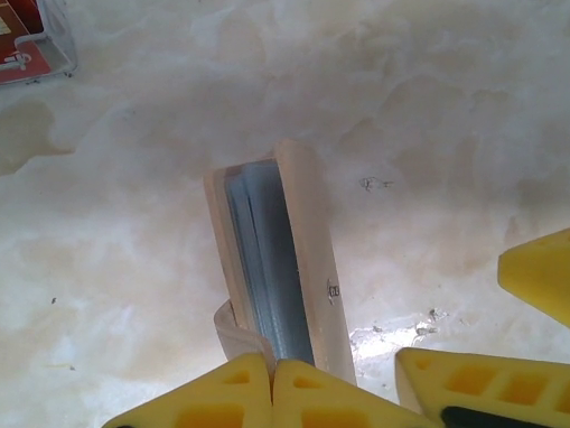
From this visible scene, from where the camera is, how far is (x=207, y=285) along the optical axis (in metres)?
0.200

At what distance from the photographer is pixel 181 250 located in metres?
0.197

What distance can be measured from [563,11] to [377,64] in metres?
0.098

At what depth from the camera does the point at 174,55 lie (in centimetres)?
19.2

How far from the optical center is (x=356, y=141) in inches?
8.13

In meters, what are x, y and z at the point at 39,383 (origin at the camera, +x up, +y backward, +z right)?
(-0.076, -0.191, -0.110)

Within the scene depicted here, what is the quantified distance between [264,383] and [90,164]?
0.148 meters

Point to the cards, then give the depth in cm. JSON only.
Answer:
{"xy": [259, 275], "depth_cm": 14.1}

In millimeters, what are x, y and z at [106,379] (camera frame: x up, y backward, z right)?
(-75, -195, -81)

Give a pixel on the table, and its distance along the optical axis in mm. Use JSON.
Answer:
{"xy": [457, 83], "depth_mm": 212}

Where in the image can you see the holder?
(310, 240)

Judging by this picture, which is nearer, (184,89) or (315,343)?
(315,343)

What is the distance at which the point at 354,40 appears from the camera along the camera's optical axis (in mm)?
203

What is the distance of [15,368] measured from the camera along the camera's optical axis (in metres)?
0.189

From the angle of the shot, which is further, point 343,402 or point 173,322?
point 173,322

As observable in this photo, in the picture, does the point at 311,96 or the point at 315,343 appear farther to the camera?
the point at 311,96

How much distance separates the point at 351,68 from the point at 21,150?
0.150 metres

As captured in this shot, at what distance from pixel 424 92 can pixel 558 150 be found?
76 millimetres

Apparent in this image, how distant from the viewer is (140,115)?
0.191m

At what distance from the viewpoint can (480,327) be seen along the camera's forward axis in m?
0.222
